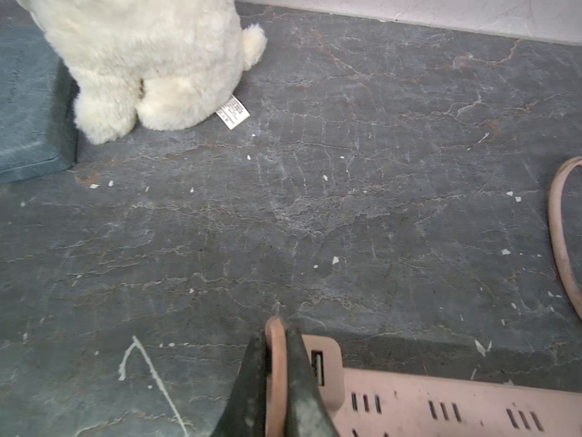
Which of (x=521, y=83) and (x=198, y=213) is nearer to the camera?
(x=198, y=213)

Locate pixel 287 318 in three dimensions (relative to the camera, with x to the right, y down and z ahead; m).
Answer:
(-0.003, 0.063, 0.168)

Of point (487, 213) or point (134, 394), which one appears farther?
point (487, 213)

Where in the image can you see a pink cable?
(276,362)

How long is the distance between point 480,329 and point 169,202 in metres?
0.24

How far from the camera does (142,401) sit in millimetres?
148

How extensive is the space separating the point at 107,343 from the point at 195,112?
6.90 inches

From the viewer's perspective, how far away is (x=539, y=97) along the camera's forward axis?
24.7 centimetres

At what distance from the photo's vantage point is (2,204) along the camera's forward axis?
0.18m

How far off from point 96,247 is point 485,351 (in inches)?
10.98

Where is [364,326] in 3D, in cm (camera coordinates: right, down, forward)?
(4.8, 6.7, 17.0)

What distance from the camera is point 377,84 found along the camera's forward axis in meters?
0.24

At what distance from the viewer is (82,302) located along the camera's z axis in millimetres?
164

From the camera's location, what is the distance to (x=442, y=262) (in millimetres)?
188

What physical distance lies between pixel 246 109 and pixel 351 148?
0.10 metres

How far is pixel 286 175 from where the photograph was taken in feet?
0.67

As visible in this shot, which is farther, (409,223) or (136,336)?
(409,223)

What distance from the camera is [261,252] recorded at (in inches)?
7.17
